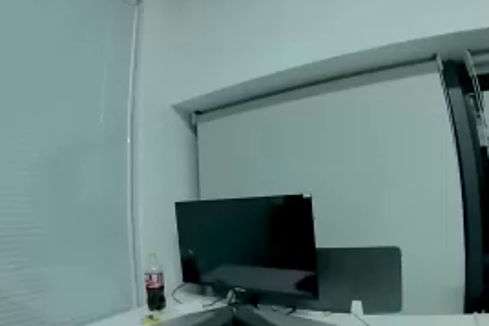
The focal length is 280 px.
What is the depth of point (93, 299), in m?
1.038
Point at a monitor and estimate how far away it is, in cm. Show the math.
Pixel: (245, 244)
Edges: (244, 200), (250, 294)
Apparent span = sqrt((250 - 244)^2 + (294 - 200)^2) = 94 px
Actual span ≈ 37.1 cm
Depth = focal length * actual span / apparent span = 280 * 37.1 / 94 = 110.5 cm
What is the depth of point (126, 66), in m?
1.356
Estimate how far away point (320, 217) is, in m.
1.213
